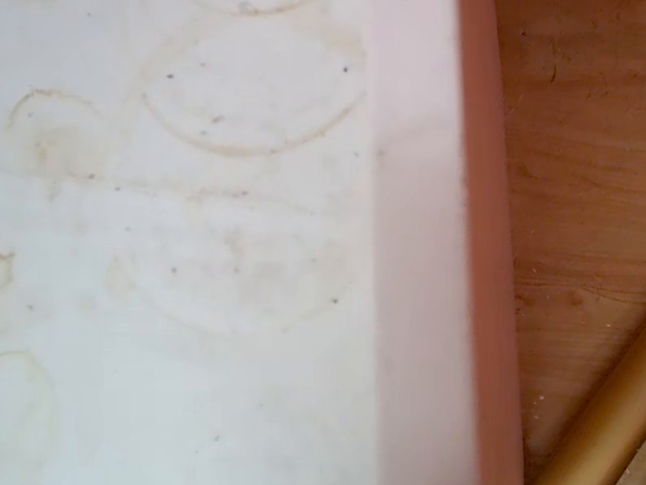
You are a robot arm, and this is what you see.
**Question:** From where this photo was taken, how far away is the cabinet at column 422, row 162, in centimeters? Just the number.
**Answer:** 7.3

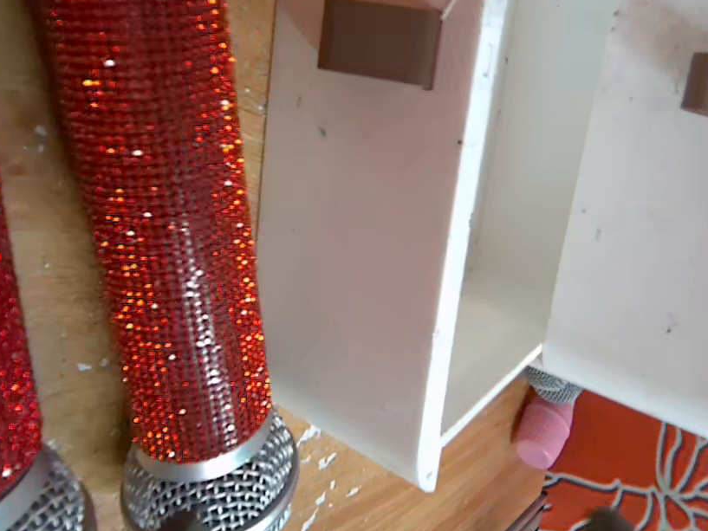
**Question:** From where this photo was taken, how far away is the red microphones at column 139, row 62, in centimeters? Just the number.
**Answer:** 13.0

